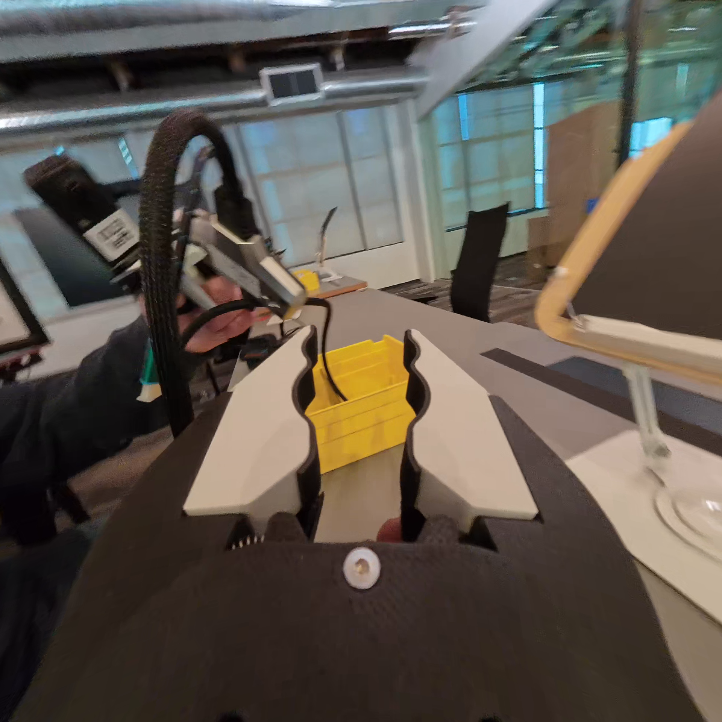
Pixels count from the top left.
1. camera to the surface at (609,15) distance pls
Reply in plain English.
The camera is separated from the surface at (609,15) by 3.50 metres.
2. farther from camera: the surface at (19,38) or the surface at (15,261)? Reply in plain English.
Of the surface at (19,38) and the surface at (15,261), the camera is farther from the surface at (15,261).
3. distance from camera to the surface at (337,430)? Reply in plain English.
The z-distance from the camera to the surface at (337,430) is 0.39 metres.
4. Please tell me the depth of the surface at (331,277) as seen from the camera. Reply in plain English.
The depth at the surface at (331,277) is 2.54 metres.
5. At what distance from the camera does the surface at (282,141) appear? Reply in plain English.
The distance from the camera to the surface at (282,141) is 4.51 metres.
6. Estimate how far from the lens the surface at (566,35) is. Reply in plain English.
The surface at (566,35) appears at a camera distance of 3.74 metres.
